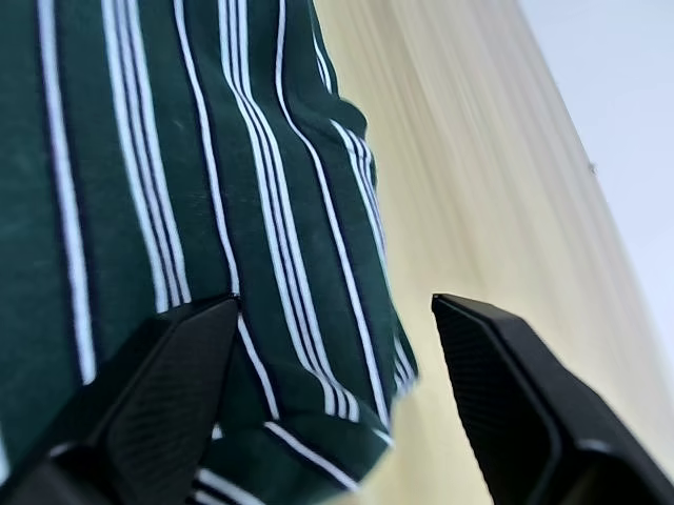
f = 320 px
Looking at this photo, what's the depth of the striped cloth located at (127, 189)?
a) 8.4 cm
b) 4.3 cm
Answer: a
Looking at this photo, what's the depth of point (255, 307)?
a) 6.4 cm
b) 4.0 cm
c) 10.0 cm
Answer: c
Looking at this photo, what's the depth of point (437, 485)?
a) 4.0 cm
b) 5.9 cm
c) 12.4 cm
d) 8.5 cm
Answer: c
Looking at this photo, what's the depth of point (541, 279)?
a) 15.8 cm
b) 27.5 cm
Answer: b
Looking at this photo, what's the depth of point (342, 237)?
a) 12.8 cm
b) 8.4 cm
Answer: a
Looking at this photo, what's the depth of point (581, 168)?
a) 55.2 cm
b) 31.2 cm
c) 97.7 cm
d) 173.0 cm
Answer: a
